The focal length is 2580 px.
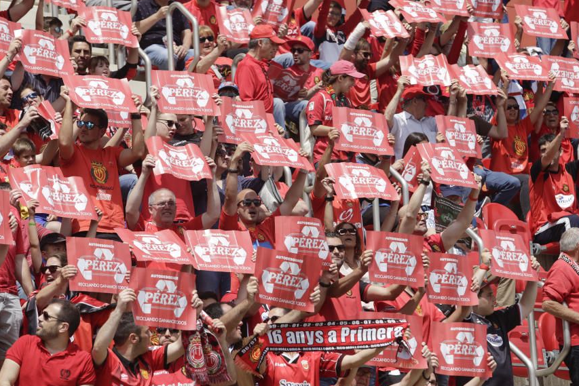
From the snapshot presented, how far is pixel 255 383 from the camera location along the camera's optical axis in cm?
1606

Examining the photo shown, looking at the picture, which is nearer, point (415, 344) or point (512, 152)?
point (415, 344)

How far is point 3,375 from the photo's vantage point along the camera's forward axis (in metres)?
14.1

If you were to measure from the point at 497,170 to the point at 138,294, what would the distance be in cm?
1050

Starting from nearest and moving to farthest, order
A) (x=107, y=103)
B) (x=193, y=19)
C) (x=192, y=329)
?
1. (x=192, y=329)
2. (x=107, y=103)
3. (x=193, y=19)

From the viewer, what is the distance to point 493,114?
25826 millimetres

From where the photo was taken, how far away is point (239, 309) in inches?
618

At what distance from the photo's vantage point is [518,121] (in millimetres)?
25578

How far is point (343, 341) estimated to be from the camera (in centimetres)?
1614

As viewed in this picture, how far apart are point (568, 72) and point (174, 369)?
11530 mm

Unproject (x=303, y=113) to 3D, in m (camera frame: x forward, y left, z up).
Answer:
(22.08, -0.12, 0.68)

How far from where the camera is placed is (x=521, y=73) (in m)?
25.1

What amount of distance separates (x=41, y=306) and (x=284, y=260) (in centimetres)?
174

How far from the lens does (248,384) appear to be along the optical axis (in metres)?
15.8

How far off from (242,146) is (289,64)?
16.8 feet

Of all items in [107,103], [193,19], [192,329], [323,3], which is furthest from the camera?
[323,3]

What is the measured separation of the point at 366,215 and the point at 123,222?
3.71 m

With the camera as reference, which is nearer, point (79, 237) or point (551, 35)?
point (79, 237)

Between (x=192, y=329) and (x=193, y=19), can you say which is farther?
(x=193, y=19)

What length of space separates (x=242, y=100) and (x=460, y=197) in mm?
2276

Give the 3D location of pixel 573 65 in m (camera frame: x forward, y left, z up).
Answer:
(26.39, -2.91, 1.31)

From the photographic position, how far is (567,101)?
83.4ft

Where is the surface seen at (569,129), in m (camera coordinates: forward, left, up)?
(25.32, -2.75, 0.62)
